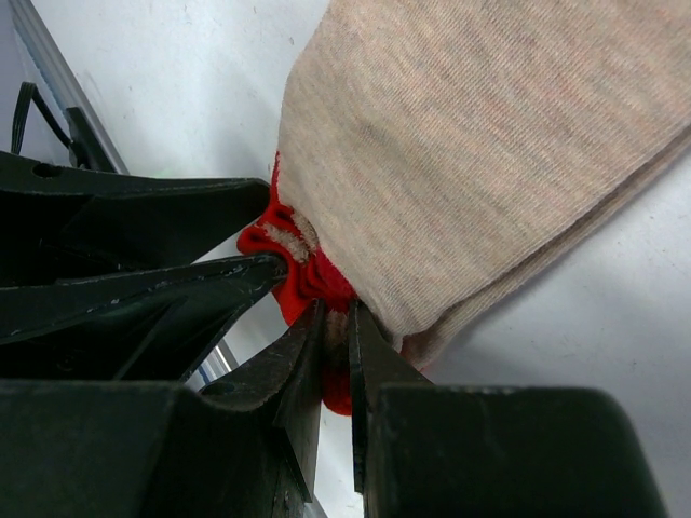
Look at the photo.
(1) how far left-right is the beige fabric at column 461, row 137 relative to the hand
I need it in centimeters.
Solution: Something like 2.8 centimeters right.
